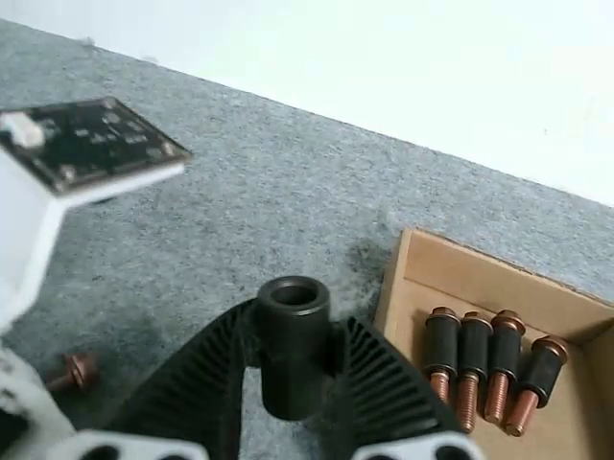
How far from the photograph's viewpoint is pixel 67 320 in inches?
8.29

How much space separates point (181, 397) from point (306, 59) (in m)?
0.38

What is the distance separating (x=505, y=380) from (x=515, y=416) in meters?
0.02

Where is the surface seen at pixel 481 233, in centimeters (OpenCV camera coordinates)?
(13.5, 0.2, 35.8)

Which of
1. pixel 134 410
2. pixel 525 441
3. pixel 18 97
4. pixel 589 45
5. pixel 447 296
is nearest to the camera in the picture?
pixel 134 410

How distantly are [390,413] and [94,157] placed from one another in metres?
0.09

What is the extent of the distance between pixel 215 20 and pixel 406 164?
22.2cm

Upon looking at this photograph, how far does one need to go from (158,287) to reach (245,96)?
0.25m

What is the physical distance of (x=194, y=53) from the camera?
0.42 m

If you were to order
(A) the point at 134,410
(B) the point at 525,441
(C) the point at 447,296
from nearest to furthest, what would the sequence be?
1. (A) the point at 134,410
2. (B) the point at 525,441
3. (C) the point at 447,296

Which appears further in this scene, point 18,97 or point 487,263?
point 18,97

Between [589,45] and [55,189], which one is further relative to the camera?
[589,45]

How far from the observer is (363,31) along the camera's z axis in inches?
15.48

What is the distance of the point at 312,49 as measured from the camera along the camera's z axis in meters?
0.41

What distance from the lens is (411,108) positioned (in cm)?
43.1

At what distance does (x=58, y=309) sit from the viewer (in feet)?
0.70

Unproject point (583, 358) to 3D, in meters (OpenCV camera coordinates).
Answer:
(0.173, 0.084, 0.283)

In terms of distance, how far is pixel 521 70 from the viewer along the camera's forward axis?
399 millimetres

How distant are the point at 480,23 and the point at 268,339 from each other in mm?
372

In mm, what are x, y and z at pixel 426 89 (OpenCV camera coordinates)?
(105, -136, 418)

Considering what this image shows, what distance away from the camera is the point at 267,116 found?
0.41m

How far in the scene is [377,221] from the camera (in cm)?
33.4

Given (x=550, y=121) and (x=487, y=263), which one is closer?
(x=487, y=263)
